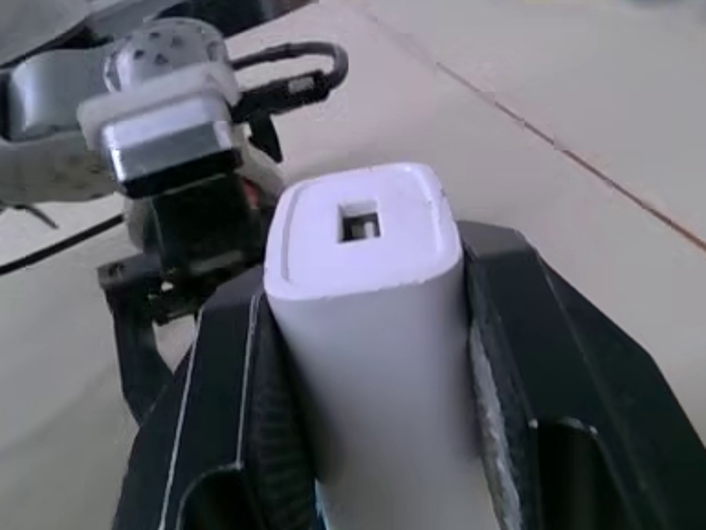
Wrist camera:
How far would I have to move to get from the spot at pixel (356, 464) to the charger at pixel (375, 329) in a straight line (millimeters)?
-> 19 mm
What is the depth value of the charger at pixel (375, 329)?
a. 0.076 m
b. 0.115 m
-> a
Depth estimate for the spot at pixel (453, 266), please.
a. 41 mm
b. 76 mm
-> b
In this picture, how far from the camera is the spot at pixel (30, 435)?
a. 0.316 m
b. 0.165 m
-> a
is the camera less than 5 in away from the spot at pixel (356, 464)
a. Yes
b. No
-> a
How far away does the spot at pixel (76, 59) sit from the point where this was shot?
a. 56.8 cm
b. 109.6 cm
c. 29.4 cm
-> c
